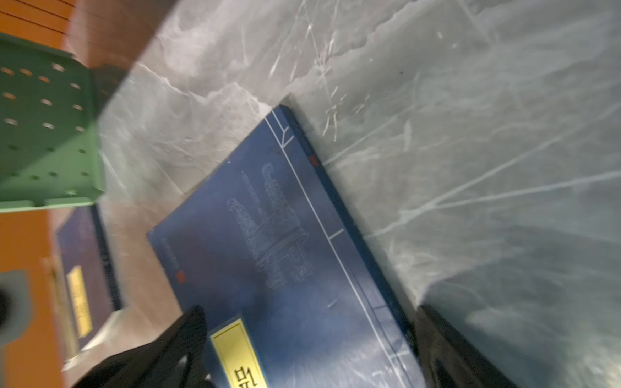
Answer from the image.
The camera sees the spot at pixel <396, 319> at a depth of 100mm.
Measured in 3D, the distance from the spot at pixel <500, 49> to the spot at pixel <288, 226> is 105mm.
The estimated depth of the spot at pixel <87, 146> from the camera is 320mm.
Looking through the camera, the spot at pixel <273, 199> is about 124mm away.
